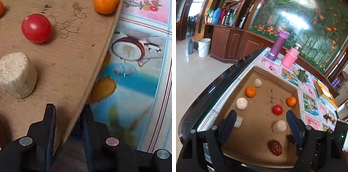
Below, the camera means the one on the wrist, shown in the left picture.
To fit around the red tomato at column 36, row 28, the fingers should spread 3 centimetres.
